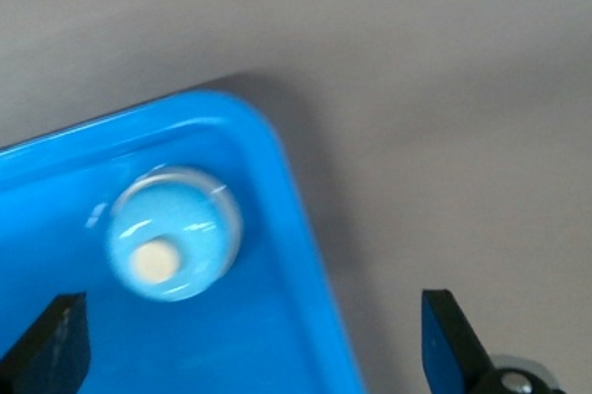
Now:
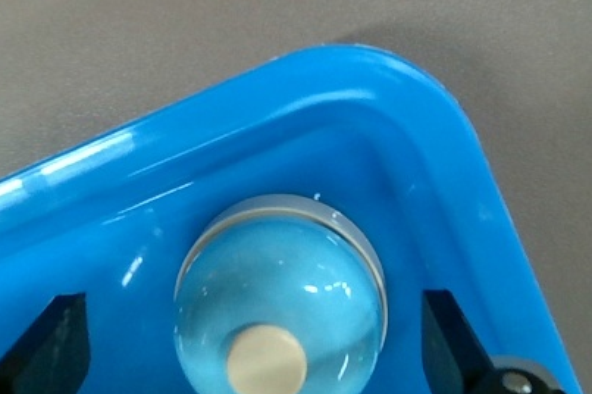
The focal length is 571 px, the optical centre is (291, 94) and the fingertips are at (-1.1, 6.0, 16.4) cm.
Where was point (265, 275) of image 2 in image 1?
[162, 216]
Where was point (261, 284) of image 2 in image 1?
[159, 220]
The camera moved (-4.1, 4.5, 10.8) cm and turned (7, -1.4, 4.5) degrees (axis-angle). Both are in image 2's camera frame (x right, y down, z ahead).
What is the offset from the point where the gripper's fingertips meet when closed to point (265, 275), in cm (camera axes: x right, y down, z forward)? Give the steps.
Match in image 1: (162, 216)
Lens distortion: small
Corrected for the turn = (162, 216) rotated by (-7, 1.4, -4.5) degrees = (185, 300)
Shift in x = 185 - 265 = -80 px
Pixels from centre = 185 - 291 = -106 px
Depth = (focal length * move right - pixels from centre * move ahead) / shift = (571 * (-4.1) - (-106) * 10.8) / (-80) = (-2341.1 - (-1144.8)) / (-80) = -1196.3 / (-80) = 15.0 cm
Right of the camera = (x - centre x) * depth / focal length = (265 - 291) * 15.0 / 571 = -0.7 cm
Down from the camera = (y - centre y) * depth / focal length = (275 - 94) * 15.0 / 571 = 4.8 cm
From the fingertips = (right, down, depth) - fingertips = (-0.7, 4.8, 15.0) - (-1.1, 6.0, 16.4) = (0.4, -1.2, -1.4) cm
Would the fingertips close on that exact spot? maybe
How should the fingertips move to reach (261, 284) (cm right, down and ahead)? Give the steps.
Match in image 1: (159, 220)
Lens distortion: small
Corrected for the turn = (159, 220) rotated by (-7, 1.4, -4.5) degrees = (182, 305)
Shift in x = 182 - 261 = -79 px
Pixels from centre = 182 - 291 = -109 px
Depth = (focal length * move right - pixels from centre * move ahead) / shift = (571 * (-4.1) - (-109) * 10.8) / (-79) = (-2341.1 - (-1177.2)) / (-79) = -1163.9 / (-79) = 14.7 cm
Right of the camera = (x - centre x) * depth / focal length = (261 - 291) * 14.7 / 571 = -0.8 cm
Down from the camera = (y - centre y) * depth / focal length = (284 - 94) * 14.7 / 571 = 4.9 cm
From the fingertips = (right, down, depth) - fingertips = (-0.8, 4.9, 14.7) - (-1.1, 6.0, 16.4) = (0.3, -1.1, -1.7) cm
Would the fingertips close on that exact spot? maybe
